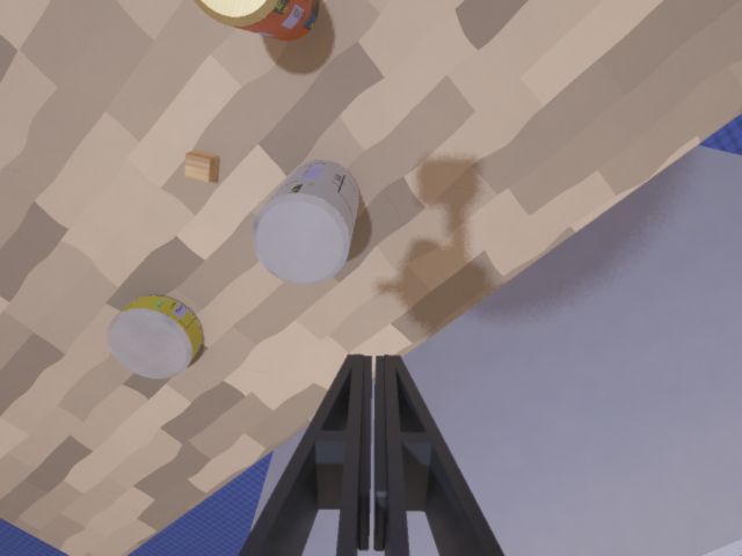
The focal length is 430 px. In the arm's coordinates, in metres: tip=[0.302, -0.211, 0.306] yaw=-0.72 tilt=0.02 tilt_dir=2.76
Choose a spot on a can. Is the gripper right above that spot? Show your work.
Can: at (307, 224)
Where the gripper would land: (381, 156)
Offset right in the image: about -0.047 m
Offset up in the image: about -0.022 m
Image right, in the arm's axes = (cos(yaw), sin(yaw)) = (cos(-0.72), sin(-0.72)) = (0.752, -0.659)
Image up, in the arm's axes = (-sin(yaw), cos(yaw)) = (0.659, 0.752)
Move = offset right * image right + offset up * image up = -0.047 * (0.752, -0.659) + (-0.022) * (0.659, 0.752) = (-0.050, 0.014) m
New position = tip + move = (0.302, -0.211) + (-0.050, 0.014) = (0.252, -0.197) m
Distance to move = sqrt((-0.050)^2 + 0.014^2) = 0.052 m
Lined up (within 0.02 m)? 0.052 >= 0.02, so no
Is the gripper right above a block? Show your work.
Block: at (201, 166)
Where the gripper would land: (381, 156)
Offset right in the image: about -0.154 m
Offset up in the image: about -0.008 m
Image right, in the arm's axes = (cos(yaw), sin(yaw)) = (cos(-0.72), sin(-0.72)) = (0.752, -0.659)
Image up, in the arm's axes = (-sin(yaw), cos(yaw)) = (0.659, 0.752)
Move = offset right * image right + offset up * image up = -0.154 * (0.752, -0.659) + (-0.008) * (0.659, 0.752) = (-0.121, 0.095) m
New position = tip + move = (0.302, -0.211) + (-0.121, 0.095) = (0.181, -0.116) m
Distance to move = sqrt((-0.121)^2 + 0.095^2) = 0.154 m
Lined up (within 0.02 m)? 0.154 >= 0.02, so no
